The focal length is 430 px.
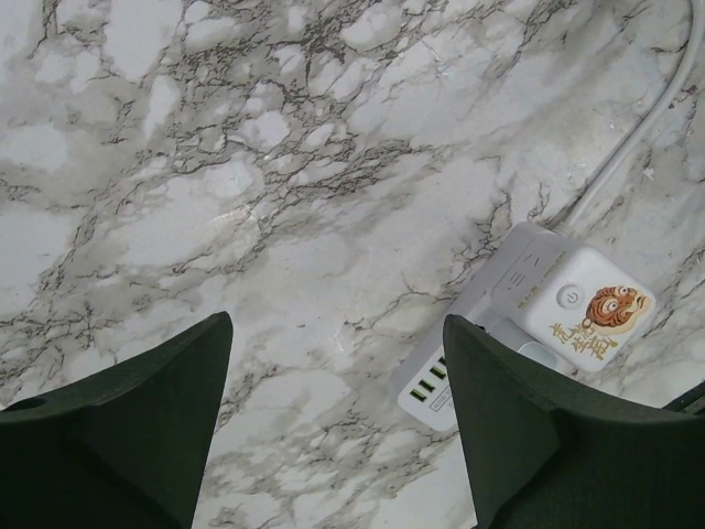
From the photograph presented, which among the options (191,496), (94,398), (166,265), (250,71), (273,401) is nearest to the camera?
(94,398)

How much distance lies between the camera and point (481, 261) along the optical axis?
313 millimetres

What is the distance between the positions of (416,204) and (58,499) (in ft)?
0.867

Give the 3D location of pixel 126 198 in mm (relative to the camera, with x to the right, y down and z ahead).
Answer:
(-157, -49, 293)

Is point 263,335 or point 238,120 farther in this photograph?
point 263,335

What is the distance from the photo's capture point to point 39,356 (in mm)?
321

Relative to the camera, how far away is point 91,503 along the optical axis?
2.81 inches

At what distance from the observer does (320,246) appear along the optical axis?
306mm

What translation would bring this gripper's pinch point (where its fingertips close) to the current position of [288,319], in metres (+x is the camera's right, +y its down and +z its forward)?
(-0.044, 0.017, 0.170)

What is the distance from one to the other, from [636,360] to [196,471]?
346mm

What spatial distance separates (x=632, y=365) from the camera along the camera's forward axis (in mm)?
339

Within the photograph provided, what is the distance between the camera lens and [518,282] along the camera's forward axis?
0.839 feet

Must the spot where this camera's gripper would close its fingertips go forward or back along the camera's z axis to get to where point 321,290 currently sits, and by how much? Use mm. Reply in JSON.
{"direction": "forward", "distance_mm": 165}

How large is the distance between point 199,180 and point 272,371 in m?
0.150

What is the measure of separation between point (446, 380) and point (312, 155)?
181 millimetres

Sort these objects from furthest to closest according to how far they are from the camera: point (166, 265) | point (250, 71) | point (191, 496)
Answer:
point (166, 265)
point (250, 71)
point (191, 496)

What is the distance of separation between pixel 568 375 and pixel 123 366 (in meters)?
0.334

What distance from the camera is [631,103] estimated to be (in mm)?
287

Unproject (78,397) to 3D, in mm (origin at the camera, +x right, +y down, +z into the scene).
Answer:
(-51, 23, 78)

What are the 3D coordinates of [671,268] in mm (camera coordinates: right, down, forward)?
(235, -1, 319)

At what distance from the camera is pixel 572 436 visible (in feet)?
0.207

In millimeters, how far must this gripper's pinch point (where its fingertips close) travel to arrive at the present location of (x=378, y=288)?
168

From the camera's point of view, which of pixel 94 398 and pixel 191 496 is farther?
pixel 191 496

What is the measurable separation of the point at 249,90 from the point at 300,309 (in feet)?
0.501

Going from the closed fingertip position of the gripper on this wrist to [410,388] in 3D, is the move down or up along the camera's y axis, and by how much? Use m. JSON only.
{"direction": "down", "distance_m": 0.065}

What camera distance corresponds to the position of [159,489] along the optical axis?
0.094m
